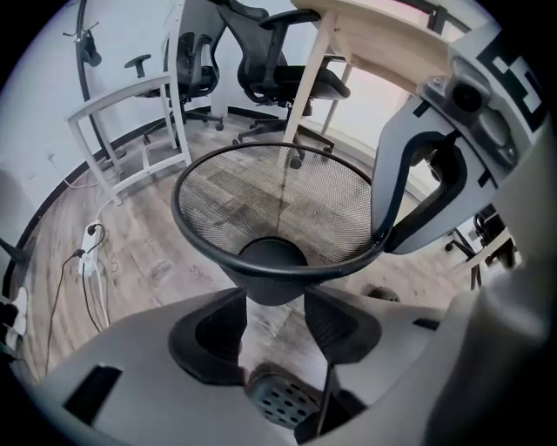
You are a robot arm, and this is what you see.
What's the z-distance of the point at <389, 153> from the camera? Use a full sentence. Seen from the camera, the point at <389, 153> lies at a depth of 7.0 centimeters.
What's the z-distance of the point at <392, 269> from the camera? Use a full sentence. Seen from the camera, the point at <392, 269> lies at a depth of 39.0 centimeters.
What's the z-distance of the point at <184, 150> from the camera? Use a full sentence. Seen from the camera, the point at <184, 150> lies at a depth of 47.8 centimeters.
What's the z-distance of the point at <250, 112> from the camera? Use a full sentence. Seen from the camera, the point at <250, 112> lies at a depth of 121.1 centimeters.
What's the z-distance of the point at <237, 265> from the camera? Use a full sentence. Seen from the camera, the point at <237, 265> lies at a depth of 7.4 centimeters.
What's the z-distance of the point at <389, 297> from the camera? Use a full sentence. Seen from the camera, the point at <389, 297> lies at a depth of 27.4 centimeters.
